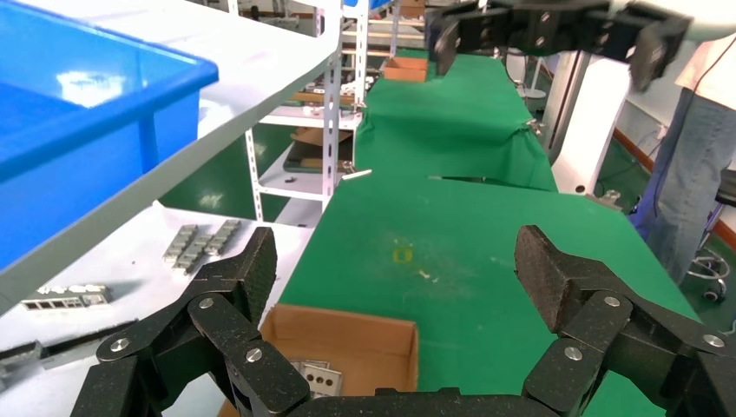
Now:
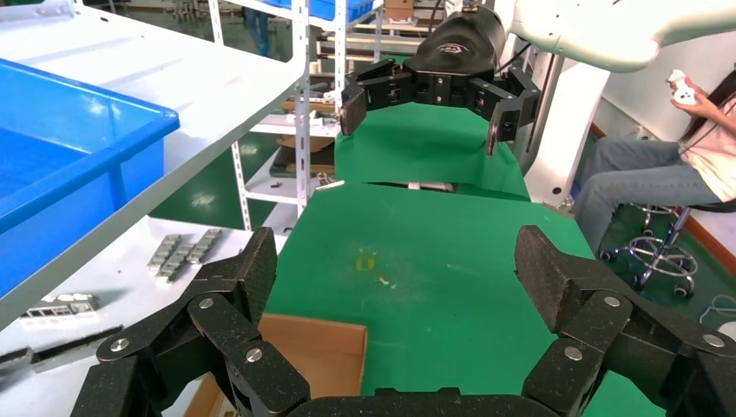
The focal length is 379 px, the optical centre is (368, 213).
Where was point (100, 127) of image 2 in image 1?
[123, 80]
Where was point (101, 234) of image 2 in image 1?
[126, 200]
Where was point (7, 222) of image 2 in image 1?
[9, 167]
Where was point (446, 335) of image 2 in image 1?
[499, 335]
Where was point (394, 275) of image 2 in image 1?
[435, 268]
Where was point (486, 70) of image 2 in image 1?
[601, 3]
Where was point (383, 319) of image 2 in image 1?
[427, 316]
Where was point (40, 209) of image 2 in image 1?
[53, 155]
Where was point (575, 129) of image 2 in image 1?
[601, 124]
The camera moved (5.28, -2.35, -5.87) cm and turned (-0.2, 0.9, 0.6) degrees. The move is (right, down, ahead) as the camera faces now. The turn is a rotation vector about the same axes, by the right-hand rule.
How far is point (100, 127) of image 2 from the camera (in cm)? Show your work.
In image 1: (123, 80)
Lens distortion: small
With the camera's turn undone = (123, 80) rotated by (0.2, -0.9, -0.6) degrees = (113, 80)
Disparity in y = 80 − 127 = -47 px
Pixels from centre = 80 − 213 = -133 px
Depth = (focal length × move down − pixels from centre × move ahead) ÷ disparity = (379 × (-2.35) − (-133) × (-5.87)) ÷ (-47) = (-890.65 − 780.71) ÷ (-47) = -1671.36 ÷ (-47) = 35.6 cm
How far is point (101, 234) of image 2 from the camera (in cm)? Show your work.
In image 1: (126, 200)
Lens distortion: small
With the camera's turn undone = (126, 200) rotated by (0.2, -0.9, -0.6) degrees = (117, 201)
Disparity in y = 201 − 234 = -33 px
Pixels from centre = 201 − 213 = -12 px
Depth = (focal length × move down − pixels from centre × move ahead) ÷ disparity = (379 × (-2.35) − (-12) × (-5.87)) ÷ (-33) = (-890.65 − 70.44) ÷ (-33) = -961.09 ÷ (-33) = 29.1 cm
